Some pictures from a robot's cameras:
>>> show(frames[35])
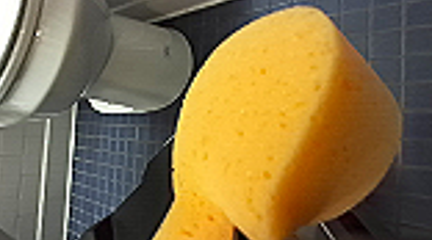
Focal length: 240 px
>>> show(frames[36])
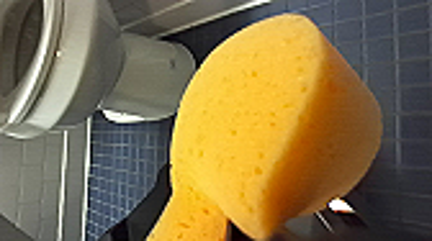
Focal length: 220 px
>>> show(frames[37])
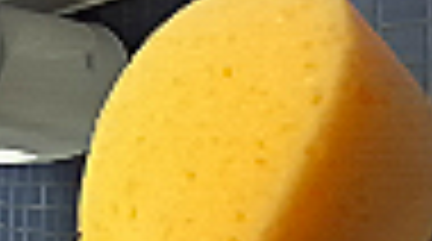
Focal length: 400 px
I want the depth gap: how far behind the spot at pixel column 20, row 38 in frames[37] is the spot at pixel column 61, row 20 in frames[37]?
9.0 cm
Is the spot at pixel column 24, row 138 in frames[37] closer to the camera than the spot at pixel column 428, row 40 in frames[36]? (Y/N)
N
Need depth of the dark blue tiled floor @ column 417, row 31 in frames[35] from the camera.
44.4 cm
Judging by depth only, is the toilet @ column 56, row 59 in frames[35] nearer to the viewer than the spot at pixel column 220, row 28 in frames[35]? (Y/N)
Y
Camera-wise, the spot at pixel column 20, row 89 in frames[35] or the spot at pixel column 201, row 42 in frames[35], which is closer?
the spot at pixel column 20, row 89 in frames[35]
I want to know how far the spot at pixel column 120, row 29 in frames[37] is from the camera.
75.5 cm
